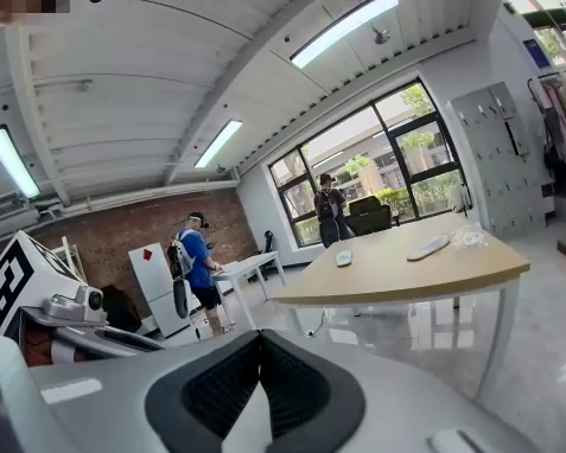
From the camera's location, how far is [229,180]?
4.189 meters

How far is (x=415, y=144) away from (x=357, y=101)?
1.154 m

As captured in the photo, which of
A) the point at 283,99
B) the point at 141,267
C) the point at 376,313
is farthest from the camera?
the point at 283,99

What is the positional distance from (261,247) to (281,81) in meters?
3.657

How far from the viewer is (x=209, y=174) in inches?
158.21

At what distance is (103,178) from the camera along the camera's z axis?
6.732ft

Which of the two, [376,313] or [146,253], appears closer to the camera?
[376,313]

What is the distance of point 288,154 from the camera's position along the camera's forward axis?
391.5 cm

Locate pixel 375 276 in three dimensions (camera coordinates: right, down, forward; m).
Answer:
(0.367, 0.191, 0.655)

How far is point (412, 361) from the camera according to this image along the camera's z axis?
0.808m

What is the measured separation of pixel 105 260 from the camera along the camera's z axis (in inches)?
83.21

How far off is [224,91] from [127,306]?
3187 millimetres

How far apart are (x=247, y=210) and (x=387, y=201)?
3.249m

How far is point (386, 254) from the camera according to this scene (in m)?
0.848

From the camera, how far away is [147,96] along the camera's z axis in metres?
1.354

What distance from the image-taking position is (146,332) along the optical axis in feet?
7.061

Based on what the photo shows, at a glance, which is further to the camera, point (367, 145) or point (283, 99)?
point (367, 145)

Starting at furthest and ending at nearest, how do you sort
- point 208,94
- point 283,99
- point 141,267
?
point 283,99, point 141,267, point 208,94

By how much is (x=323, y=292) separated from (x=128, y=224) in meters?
3.507

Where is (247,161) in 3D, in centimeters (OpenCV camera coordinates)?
(-82.3, -155.0, 411.4)

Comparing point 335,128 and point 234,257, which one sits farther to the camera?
point 234,257

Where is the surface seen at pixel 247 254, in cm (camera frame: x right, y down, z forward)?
(-90.2, 70.5, 443.6)

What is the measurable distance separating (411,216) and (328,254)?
246.8 centimetres
